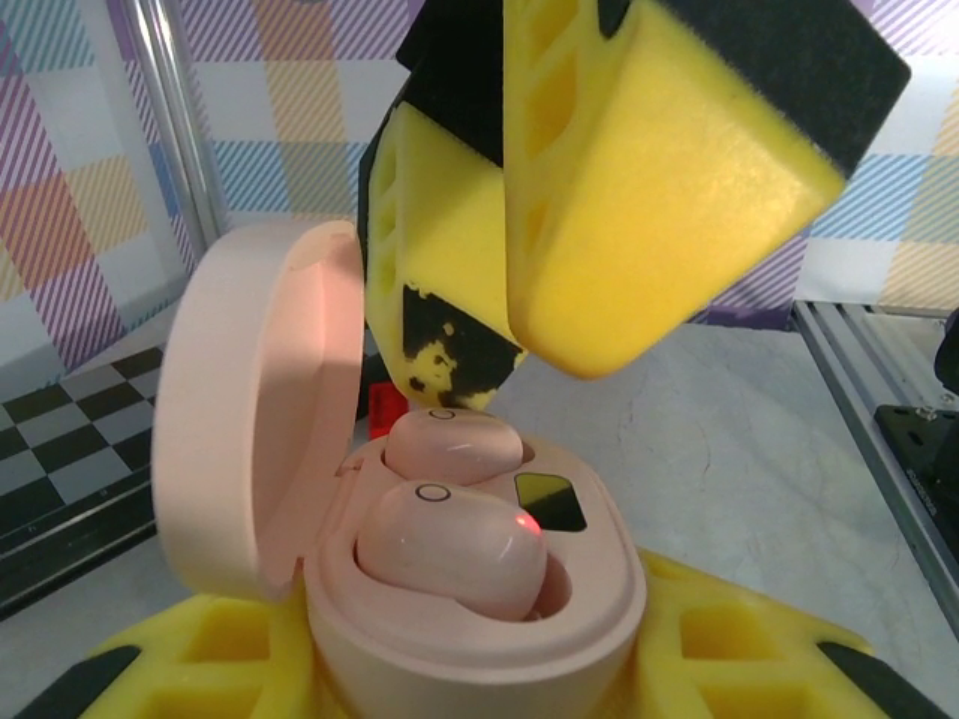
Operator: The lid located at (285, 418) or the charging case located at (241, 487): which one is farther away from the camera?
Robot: lid
